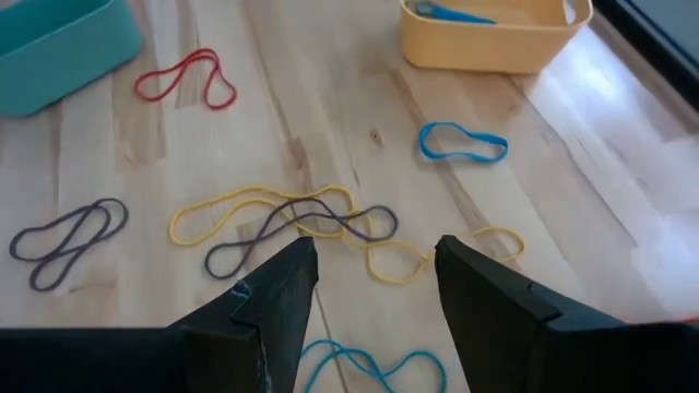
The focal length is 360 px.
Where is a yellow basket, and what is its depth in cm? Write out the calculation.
Location: (513, 47)
Edges: (402, 36), (571, 36)
Apparent span = 571 - 402 = 169 px
Actual span: about 13.4 cm
Distance from the camera = focal length * actual span / apparent span = 360 * 13.4 / 169 = 28.5 cm
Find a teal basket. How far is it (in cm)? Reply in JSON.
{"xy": [69, 38], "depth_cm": 29.0}
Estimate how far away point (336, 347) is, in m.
0.23
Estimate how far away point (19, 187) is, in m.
0.28
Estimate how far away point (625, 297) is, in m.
0.24
